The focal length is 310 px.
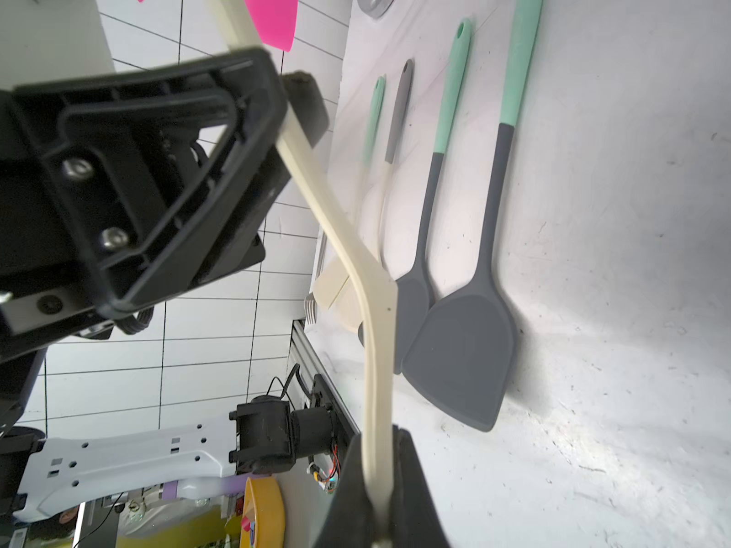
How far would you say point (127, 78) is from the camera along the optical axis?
0.088m

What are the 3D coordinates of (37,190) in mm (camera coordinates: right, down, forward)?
(-98, -23, 96)

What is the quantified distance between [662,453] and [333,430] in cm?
39.9

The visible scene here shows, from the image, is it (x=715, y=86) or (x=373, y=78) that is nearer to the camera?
(x=715, y=86)

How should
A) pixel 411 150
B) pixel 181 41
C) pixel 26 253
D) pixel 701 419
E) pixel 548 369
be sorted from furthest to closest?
pixel 181 41, pixel 411 150, pixel 548 369, pixel 701 419, pixel 26 253

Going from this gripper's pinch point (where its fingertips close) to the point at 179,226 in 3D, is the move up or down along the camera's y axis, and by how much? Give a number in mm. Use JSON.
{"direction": "up", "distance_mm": 64}

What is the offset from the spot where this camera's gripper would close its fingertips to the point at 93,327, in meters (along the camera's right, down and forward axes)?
(-0.098, -0.033, 0.015)

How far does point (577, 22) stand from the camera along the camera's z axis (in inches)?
7.64

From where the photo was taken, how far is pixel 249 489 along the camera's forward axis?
0.712 metres

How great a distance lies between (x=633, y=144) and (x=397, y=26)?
1.171 ft

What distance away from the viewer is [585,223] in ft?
0.597

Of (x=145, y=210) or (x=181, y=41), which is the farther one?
(x=181, y=41)

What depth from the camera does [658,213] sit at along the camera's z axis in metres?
0.151

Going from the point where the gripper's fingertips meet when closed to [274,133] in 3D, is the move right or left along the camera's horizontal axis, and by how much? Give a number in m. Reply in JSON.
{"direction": "left", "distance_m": 0.030}

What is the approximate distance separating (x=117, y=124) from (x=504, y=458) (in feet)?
0.905

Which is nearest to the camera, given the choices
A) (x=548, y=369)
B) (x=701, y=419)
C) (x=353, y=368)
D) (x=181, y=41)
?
(x=701, y=419)

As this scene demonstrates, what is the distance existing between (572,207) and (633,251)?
1.70 inches

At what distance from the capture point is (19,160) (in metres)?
0.092

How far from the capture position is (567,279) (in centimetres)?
19.0

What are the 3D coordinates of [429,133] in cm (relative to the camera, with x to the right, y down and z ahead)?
(6.9, -14.2, 32.9)

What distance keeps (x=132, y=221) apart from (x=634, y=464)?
9.65 inches

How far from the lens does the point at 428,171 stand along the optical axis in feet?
1.070

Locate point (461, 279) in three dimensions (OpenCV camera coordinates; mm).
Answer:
(87, 5, 272)

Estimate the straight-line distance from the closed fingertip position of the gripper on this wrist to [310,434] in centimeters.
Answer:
39.6

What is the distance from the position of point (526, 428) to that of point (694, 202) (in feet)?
0.513

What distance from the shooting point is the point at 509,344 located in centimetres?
20.2

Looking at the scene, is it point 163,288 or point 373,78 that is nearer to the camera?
point 163,288
